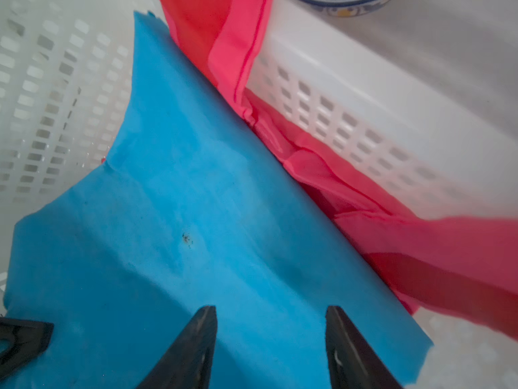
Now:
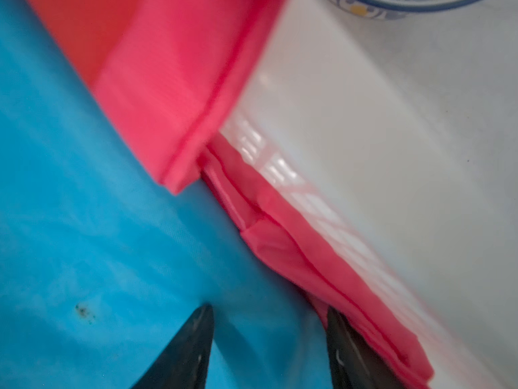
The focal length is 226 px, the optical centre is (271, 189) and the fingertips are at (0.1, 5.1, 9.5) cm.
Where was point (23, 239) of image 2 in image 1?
[152, 198]
